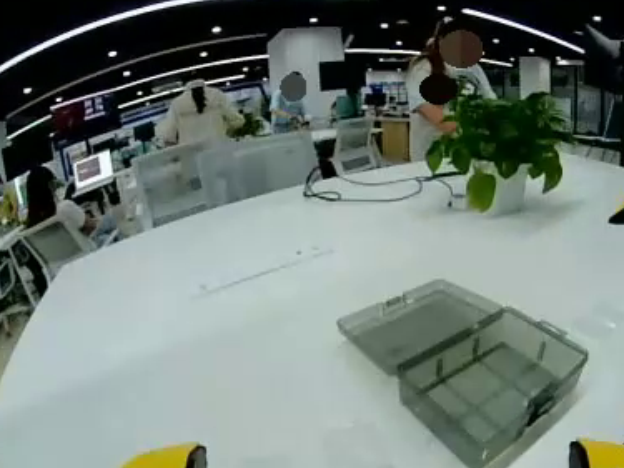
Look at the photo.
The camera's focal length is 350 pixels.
<question>Of the white tabletop near (178, 347) and point (385, 215), which is a longer way from the camera?</question>
<answer>Point (385, 215), it's more distant.</answer>
